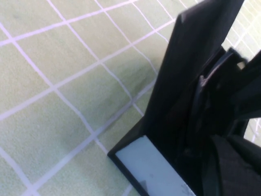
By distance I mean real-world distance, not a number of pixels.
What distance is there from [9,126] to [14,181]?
28mm

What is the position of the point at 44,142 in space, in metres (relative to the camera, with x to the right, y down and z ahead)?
(-0.046, 0.023, 0.135)

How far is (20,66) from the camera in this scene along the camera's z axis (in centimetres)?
14.9

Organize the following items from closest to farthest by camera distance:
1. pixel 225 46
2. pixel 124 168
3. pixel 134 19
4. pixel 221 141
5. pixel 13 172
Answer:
1. pixel 221 141
2. pixel 13 172
3. pixel 124 168
4. pixel 134 19
5. pixel 225 46

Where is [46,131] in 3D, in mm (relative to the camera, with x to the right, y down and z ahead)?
(-46, 17, 139)

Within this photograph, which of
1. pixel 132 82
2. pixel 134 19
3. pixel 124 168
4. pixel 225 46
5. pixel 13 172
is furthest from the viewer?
pixel 225 46

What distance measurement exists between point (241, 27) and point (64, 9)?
0.339m

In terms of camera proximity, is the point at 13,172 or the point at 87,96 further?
the point at 87,96

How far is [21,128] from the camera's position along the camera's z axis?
0.433ft

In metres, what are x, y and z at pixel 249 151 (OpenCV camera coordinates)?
(0.040, 0.017, 0.083)

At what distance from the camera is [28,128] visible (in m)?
0.134

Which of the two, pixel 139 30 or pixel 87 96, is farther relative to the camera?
pixel 139 30

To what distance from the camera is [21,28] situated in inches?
6.40

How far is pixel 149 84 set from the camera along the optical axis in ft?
0.691

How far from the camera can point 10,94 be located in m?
0.138

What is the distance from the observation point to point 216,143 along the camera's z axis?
3.57 inches

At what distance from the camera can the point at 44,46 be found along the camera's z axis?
0.546ft

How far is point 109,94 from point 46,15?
72mm

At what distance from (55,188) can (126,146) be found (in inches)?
1.68

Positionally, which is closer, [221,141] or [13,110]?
[221,141]

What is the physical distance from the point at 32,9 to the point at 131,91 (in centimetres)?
9.2

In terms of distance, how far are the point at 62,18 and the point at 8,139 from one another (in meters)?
0.104

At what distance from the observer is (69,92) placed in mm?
160
